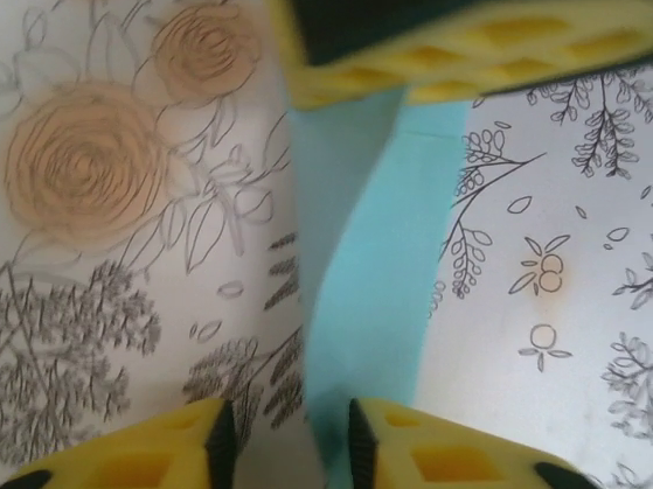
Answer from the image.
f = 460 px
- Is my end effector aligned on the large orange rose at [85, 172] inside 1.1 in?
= No
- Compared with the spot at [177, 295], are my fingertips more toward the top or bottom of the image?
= Bottom
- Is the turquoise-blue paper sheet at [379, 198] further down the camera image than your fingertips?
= No
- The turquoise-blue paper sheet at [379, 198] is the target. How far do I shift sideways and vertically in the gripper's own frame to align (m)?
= 0.019 to the right, 0.038 up
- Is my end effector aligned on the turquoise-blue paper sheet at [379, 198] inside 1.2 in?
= No
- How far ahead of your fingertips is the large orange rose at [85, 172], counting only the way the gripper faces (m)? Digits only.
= 0.036
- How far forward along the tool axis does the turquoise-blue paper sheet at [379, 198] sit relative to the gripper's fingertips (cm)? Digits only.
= 2.6
